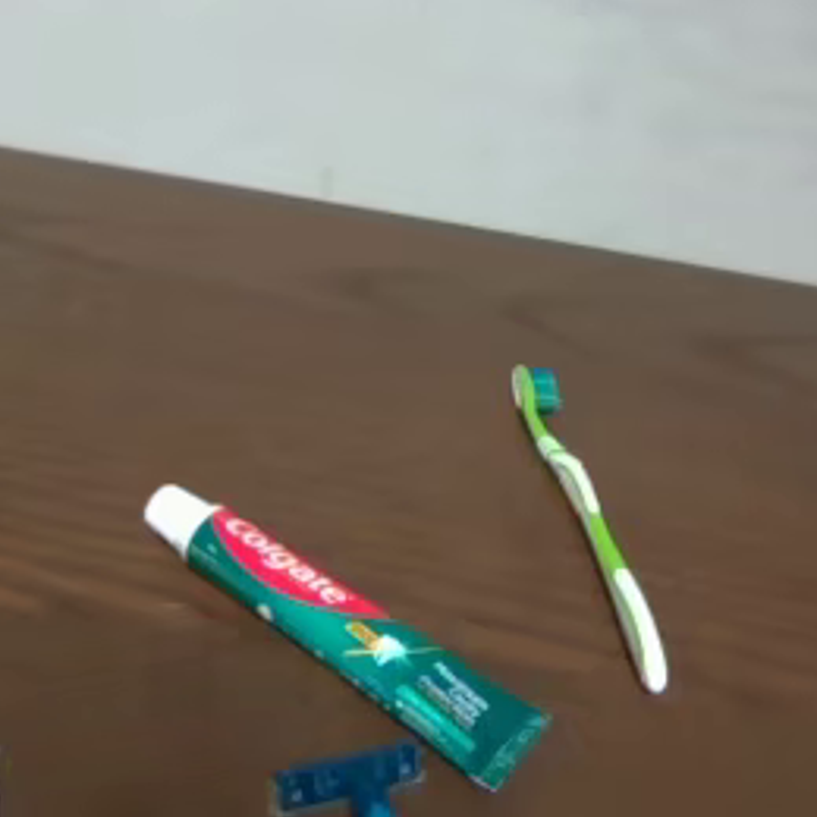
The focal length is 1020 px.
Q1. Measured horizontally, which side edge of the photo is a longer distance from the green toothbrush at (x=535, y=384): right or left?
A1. Left.

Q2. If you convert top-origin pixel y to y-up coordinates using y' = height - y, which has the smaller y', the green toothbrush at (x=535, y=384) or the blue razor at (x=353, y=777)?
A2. The blue razor.

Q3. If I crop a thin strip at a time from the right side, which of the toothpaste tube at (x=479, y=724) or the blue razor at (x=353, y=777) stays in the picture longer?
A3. The blue razor.

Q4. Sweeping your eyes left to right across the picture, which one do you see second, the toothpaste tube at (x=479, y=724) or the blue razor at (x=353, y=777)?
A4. The toothpaste tube.

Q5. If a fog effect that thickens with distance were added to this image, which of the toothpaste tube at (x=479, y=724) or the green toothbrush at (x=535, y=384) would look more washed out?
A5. The green toothbrush.

